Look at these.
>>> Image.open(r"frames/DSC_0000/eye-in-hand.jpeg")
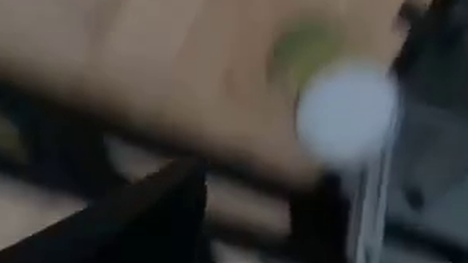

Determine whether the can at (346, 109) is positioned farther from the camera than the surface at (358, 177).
No
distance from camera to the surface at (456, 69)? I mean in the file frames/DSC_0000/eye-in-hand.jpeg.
1.291 metres, roughly.
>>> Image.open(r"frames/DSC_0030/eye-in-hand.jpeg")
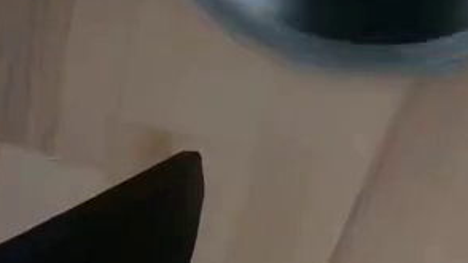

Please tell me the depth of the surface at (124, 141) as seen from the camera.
I'd say 0.201 metres.
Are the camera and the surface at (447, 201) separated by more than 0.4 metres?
No
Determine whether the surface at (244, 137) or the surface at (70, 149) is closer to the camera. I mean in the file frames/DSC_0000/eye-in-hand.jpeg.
The surface at (70, 149) is nearer the lens.
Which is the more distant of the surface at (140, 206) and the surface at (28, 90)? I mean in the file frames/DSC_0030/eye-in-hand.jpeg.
The surface at (28, 90) is more distant.
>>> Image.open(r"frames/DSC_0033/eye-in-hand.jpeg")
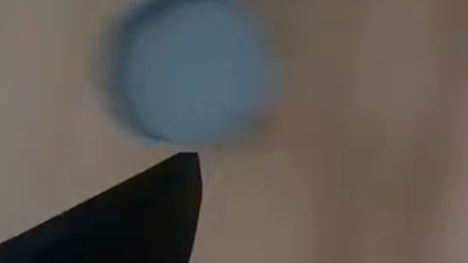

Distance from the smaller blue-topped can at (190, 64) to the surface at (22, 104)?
Roughly 0.114 metres.
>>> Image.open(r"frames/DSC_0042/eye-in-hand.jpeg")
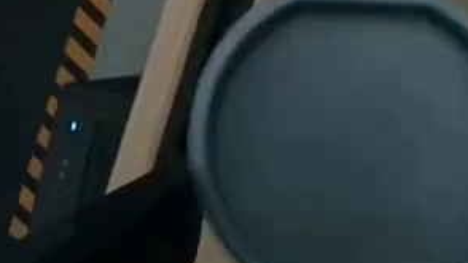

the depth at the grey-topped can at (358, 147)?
0.095 metres.
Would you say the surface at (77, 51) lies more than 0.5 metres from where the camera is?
Yes
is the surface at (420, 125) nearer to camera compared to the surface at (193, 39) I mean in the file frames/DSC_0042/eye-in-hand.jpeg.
Yes
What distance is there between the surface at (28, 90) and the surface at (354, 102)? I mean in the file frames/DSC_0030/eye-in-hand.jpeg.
It's about 0.117 metres.
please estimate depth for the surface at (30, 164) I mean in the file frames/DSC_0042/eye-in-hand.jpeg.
1.166 metres from the camera.
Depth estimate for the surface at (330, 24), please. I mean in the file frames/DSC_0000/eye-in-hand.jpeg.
It's about 0.377 metres away.
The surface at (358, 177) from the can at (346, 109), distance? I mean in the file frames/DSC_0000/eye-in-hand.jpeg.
Just about 0.096 metres.
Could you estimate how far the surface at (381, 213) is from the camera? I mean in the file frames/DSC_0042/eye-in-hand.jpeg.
The camera is 0.094 metres from the surface at (381, 213).
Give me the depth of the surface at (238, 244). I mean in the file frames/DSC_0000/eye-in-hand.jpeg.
Close to 0.441 metres.
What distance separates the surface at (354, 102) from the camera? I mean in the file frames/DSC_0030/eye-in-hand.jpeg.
It's roughly 0.175 metres from the lens.
